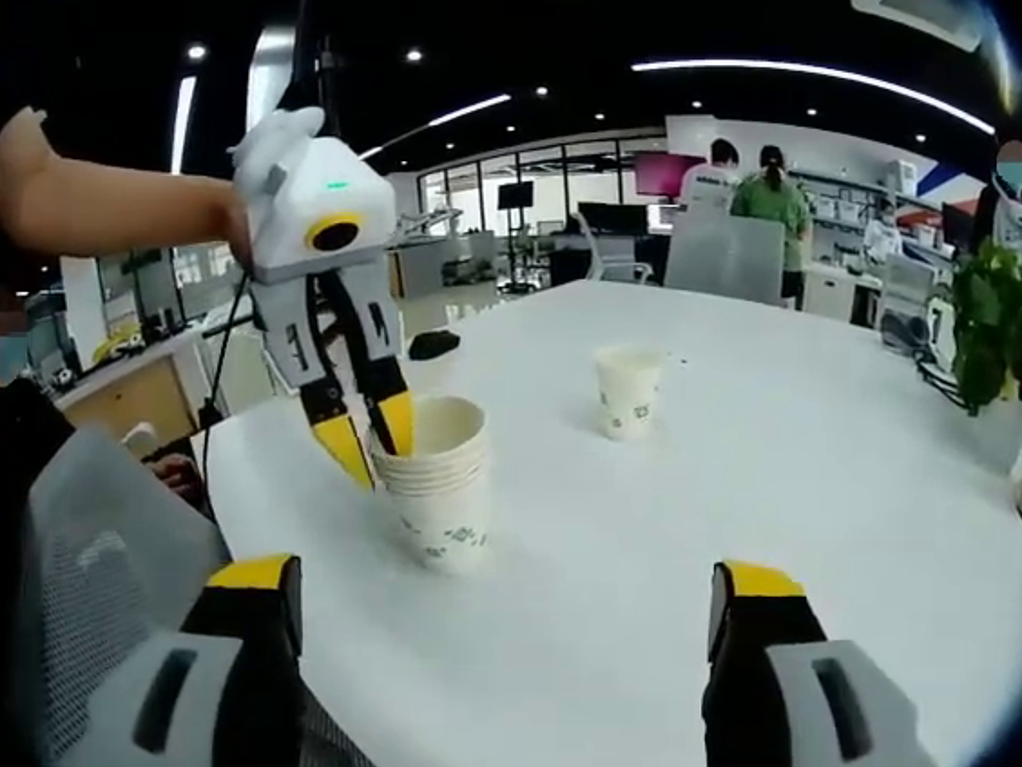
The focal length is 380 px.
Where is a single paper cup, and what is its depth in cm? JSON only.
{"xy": [627, 388], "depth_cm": 34.6}
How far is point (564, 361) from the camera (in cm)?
58.8
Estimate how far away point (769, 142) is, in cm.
329.3
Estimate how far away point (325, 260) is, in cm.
18.1
